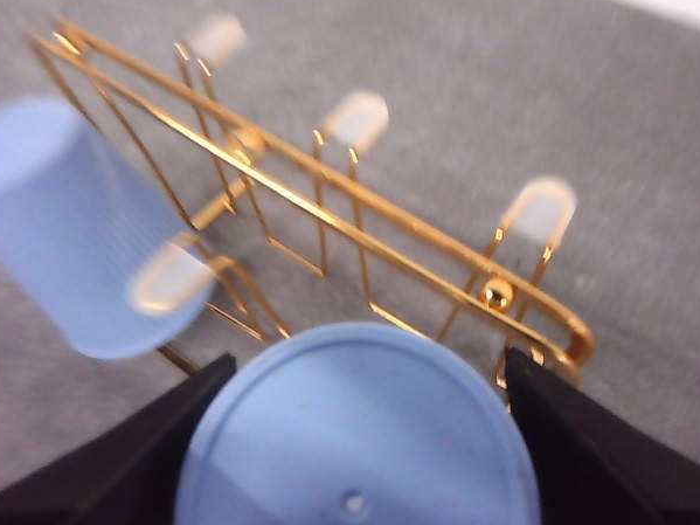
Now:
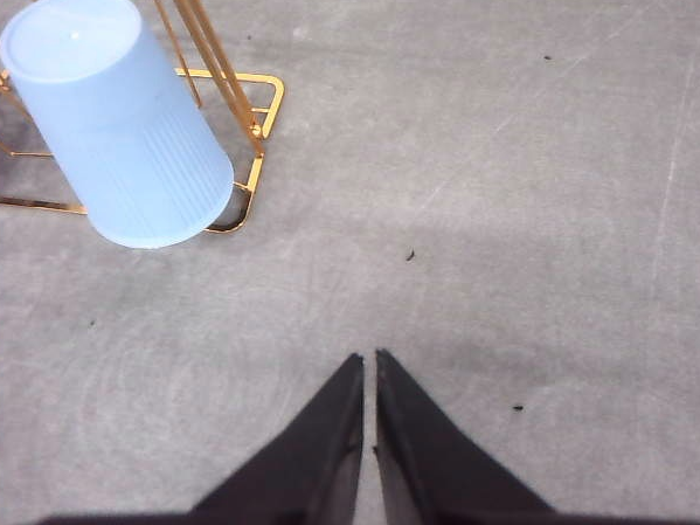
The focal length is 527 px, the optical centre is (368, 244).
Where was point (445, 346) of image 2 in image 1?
out of view
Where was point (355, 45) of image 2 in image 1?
[655, 335]
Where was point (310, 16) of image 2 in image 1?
[603, 264]
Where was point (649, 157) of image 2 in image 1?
out of view
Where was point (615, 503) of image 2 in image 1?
out of view
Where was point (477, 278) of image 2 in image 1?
out of view
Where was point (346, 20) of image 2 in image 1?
[649, 290]
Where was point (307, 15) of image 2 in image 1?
[600, 261]
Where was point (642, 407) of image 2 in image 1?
out of view
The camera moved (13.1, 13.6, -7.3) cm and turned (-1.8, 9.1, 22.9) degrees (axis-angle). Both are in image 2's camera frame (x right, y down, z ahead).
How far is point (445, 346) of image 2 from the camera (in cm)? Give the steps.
Match in image 1: out of view, so can't triangulate
Depth by eye ≈ 29.3 cm
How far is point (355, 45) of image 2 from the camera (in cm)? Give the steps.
Match in image 1: (655, 335)
Lens distortion: small
Corrected for the turn = (655, 335) rotated by (1.8, -9.1, -22.9) degrees = (564, 218)
Parallax in x = 564 - 355 = 209 px
Pixels from centre = 564 - 368 = 196 px
Depth = (focal length × move right - pixels from centre × move ahead) / parallax = (527 × 13.1 - 196 × (-7.3)) / 209 = (6903.7 - (-1430.8)) / 209 = 8334.5 / 209 = 39.9 cm
